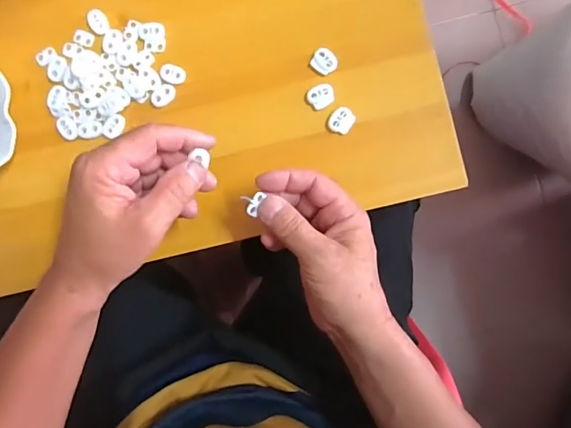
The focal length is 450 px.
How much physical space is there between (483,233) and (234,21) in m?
0.714

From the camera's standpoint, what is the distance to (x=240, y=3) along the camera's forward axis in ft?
1.317

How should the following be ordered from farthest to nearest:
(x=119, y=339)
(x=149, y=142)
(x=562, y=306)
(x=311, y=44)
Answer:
1. (x=562, y=306)
2. (x=119, y=339)
3. (x=311, y=44)
4. (x=149, y=142)

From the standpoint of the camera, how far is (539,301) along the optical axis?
85.1cm

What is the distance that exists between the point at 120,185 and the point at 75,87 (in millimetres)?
163

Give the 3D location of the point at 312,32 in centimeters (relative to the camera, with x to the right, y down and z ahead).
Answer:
(2.4, -15.9, 39.5)

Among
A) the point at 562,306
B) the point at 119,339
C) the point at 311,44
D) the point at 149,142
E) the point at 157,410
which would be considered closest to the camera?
the point at 149,142

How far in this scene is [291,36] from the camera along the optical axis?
398mm

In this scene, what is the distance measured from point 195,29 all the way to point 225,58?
0.036 m

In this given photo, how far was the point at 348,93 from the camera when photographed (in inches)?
15.12

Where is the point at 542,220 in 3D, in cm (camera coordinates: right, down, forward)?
(48.1, 1.3, 84.6)

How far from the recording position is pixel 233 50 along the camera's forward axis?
401mm

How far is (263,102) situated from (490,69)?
58.3cm

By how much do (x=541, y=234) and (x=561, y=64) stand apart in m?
0.319

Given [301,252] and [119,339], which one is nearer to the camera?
[301,252]

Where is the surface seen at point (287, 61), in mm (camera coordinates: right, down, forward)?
(2, -134, 397)

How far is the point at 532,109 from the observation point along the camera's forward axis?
2.395ft

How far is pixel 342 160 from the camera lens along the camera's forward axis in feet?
1.280

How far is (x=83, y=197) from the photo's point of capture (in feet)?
0.941

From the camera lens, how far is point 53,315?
0.985 ft

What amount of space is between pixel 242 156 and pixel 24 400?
0.244 m

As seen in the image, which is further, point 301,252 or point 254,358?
point 254,358

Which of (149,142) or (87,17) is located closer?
(149,142)
